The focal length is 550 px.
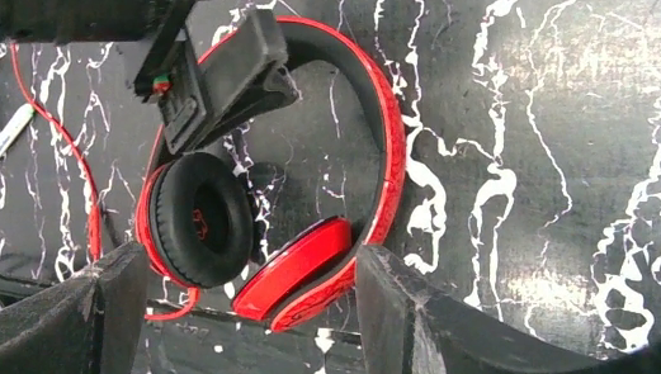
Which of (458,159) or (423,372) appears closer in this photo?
(423,372)

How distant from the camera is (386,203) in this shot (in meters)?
0.311

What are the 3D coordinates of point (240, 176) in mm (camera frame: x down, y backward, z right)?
(-7, -403, -68)

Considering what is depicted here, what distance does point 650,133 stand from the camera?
0.288 metres

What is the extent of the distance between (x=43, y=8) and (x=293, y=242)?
169 millimetres

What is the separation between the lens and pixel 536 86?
31.1 cm

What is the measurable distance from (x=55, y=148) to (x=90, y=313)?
0.459m

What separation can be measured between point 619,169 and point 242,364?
283 millimetres

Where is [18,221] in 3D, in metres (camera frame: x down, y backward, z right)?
(0.035, -0.531, -0.319)

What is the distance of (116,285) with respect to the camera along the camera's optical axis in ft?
0.377

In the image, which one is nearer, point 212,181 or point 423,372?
point 423,372

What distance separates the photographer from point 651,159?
0.946ft

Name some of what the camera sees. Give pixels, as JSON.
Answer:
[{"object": "red headphones", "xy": [378, 140]}]

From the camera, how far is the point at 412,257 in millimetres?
346

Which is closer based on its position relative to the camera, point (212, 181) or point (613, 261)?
point (613, 261)

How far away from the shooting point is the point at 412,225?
13.60 inches

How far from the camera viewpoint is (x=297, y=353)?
0.389m

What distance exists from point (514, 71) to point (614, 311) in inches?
5.41
